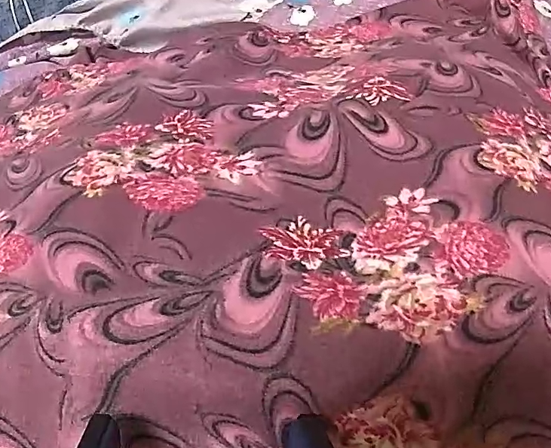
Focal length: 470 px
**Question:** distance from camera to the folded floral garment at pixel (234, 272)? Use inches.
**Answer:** 5.4 inches

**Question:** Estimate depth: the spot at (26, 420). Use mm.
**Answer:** 109 millimeters

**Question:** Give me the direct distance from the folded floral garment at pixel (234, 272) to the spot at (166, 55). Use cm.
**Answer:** 17.6 centimeters

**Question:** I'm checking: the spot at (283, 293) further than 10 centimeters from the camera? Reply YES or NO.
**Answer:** YES

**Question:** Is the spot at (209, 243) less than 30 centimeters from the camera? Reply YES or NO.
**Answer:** YES

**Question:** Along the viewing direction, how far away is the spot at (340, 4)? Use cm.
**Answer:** 27.6 centimeters

